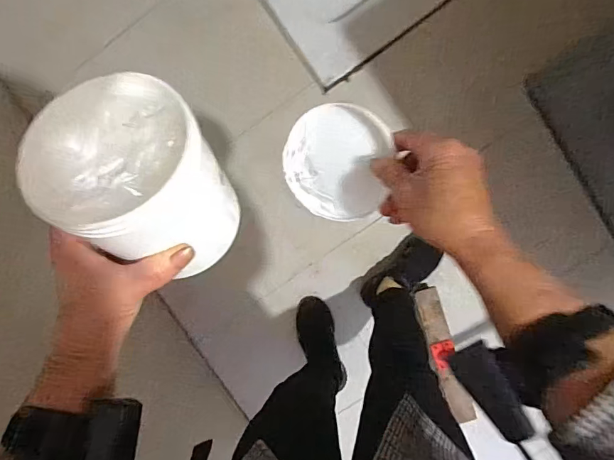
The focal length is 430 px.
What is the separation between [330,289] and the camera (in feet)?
3.697

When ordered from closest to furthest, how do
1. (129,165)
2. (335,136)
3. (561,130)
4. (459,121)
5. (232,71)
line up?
(129,165) < (335,136) < (561,130) < (459,121) < (232,71)

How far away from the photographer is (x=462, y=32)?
3.304 feet

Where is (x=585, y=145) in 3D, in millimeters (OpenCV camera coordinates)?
(511, -154, 787)

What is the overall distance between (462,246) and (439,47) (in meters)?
0.885

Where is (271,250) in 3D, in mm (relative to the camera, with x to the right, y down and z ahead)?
(-94, 56, 1146)

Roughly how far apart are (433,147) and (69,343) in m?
0.320

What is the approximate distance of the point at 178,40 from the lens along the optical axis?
3.774ft

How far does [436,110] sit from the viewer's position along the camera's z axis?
1.080 metres

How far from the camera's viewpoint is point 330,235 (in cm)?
111.5

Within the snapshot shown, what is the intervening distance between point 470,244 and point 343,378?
34.26 inches

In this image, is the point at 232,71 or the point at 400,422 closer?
the point at 400,422

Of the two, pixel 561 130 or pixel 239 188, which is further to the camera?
pixel 239 188

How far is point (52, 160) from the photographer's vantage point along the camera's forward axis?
27.7cm

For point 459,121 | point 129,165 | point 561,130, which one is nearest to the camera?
point 129,165

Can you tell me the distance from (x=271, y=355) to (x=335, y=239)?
0.352 m

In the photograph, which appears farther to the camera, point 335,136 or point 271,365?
point 271,365

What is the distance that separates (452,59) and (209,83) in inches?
25.02

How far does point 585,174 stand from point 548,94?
17.5 cm

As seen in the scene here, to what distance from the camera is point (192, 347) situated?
45.80 inches

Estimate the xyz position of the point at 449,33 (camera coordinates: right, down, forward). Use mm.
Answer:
(341, -472, 1028)

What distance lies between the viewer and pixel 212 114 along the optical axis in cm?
120.1

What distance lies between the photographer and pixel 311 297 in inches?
43.71
